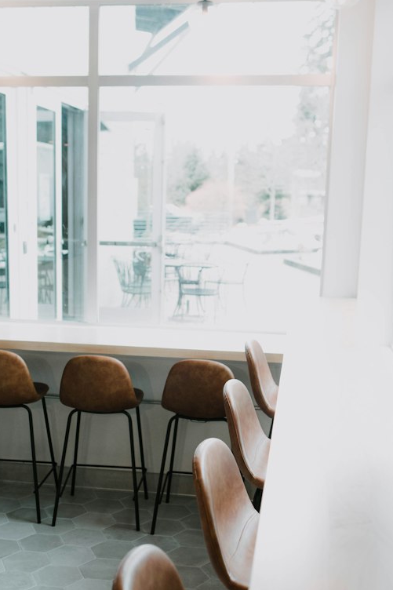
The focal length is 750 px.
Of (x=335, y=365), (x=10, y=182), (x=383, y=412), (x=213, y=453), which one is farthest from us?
(x=10, y=182)

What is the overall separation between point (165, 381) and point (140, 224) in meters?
1.07

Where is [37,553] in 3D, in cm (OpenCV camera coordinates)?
(-74, 120, 337)

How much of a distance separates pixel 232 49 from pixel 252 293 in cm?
136

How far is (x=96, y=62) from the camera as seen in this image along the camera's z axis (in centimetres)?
440

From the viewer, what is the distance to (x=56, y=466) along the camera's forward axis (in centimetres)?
426

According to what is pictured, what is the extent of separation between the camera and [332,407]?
2402 mm

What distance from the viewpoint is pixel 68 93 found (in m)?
4.52

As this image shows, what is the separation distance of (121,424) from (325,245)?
5.04 ft

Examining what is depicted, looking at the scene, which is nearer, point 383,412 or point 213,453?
point 213,453

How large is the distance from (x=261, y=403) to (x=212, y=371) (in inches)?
19.6

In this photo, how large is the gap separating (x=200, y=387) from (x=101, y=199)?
57.2 inches

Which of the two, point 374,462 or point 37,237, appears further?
point 37,237

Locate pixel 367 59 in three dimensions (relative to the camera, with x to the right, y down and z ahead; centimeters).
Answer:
(89, -122, 409)

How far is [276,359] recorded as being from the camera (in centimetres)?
383

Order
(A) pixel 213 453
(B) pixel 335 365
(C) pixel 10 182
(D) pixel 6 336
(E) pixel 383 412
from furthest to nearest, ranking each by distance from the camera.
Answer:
(C) pixel 10 182 > (D) pixel 6 336 > (B) pixel 335 365 > (E) pixel 383 412 > (A) pixel 213 453

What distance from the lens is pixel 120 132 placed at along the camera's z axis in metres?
4.46

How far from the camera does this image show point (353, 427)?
221 centimetres

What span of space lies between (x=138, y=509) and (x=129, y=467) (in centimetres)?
50

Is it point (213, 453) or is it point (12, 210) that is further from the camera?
point (12, 210)

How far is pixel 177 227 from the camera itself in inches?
176

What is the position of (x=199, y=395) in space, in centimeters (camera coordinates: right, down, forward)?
(1, 49, 364)

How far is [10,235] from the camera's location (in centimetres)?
475
